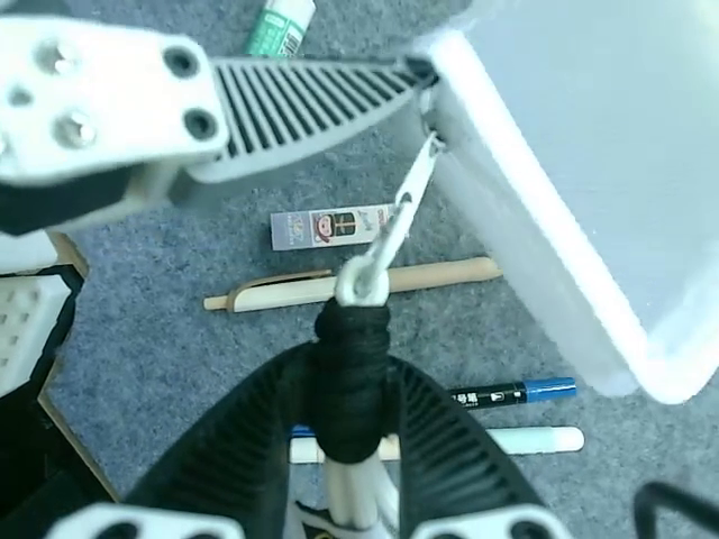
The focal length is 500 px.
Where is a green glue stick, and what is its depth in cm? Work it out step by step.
Position in the image: (278, 34)
Endpoints: (259, 18), (302, 37)
Size in the image = sqrt((302 - 259)^2 + (37 - 18)^2) = 47 px
Physical size: about 1.9 cm
Depth = focal length * physical size / size in the image = 500 * 1.9 / 47 = 20.2 cm
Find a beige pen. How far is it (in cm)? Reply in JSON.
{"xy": [310, 286], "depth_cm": 23.1}
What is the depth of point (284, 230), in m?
0.220
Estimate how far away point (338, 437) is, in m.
0.114
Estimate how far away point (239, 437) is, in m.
0.094
